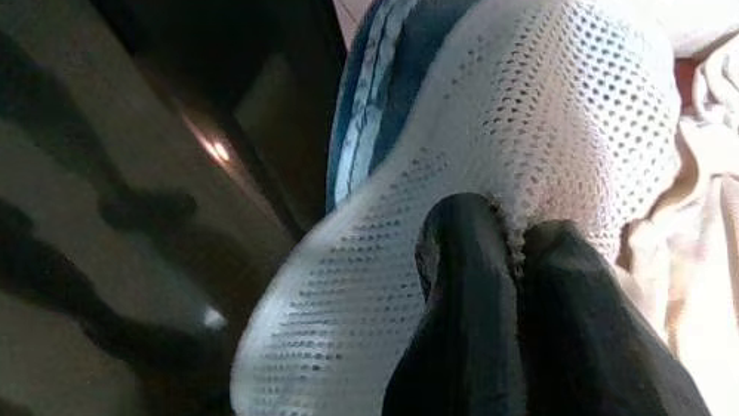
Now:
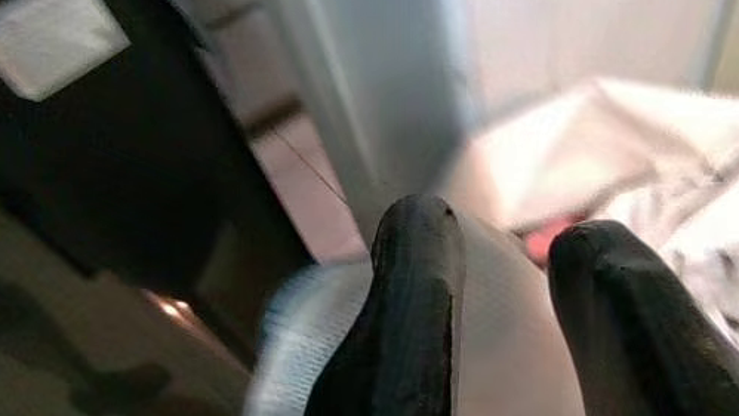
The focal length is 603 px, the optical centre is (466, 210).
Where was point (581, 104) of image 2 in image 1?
out of view
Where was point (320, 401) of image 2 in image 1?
on the gripper
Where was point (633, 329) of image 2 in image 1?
on the gripper
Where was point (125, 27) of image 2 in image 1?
out of view
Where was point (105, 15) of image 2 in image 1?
out of view
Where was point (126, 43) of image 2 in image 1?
out of view
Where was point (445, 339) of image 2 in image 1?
on the gripper
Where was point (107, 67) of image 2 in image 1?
out of view
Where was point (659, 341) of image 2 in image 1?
on the gripper
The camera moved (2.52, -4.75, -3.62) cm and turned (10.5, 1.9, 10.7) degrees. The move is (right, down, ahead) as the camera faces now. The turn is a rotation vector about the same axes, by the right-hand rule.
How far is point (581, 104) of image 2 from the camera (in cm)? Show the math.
Match in image 1: out of view, so can't triangulate
Depth: about 32.5 cm
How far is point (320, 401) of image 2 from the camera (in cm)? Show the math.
Match in image 1: it moves with the camera, so can't triangulate
Depth: about 6.2 cm
